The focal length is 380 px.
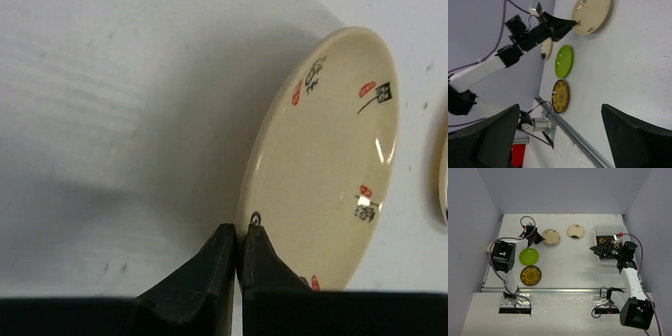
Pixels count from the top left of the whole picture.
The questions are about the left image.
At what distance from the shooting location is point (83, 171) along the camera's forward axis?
5.88 inches

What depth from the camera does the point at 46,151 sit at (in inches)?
5.57

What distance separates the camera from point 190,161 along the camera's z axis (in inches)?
6.79

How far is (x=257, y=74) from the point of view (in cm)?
18.2

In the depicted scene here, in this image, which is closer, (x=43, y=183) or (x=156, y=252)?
(x=43, y=183)

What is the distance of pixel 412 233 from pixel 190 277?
0.256 m

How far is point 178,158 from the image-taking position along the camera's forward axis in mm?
169

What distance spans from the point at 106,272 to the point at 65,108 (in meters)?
0.068

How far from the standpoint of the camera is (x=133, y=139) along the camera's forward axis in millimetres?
157

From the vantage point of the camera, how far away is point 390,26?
225 mm

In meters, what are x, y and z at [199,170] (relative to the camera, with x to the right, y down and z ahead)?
(-0.011, 0.001, 0.176)

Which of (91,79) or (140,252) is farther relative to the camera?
(140,252)

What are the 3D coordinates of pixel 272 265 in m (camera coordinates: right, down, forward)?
(0.013, 0.026, 0.098)

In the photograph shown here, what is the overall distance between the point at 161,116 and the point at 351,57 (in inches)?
3.62

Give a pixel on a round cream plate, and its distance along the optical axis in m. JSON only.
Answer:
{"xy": [331, 149], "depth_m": 0.200}

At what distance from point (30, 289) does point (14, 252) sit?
0.016 m

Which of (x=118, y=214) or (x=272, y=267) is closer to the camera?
(x=272, y=267)

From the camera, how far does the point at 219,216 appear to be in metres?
0.187
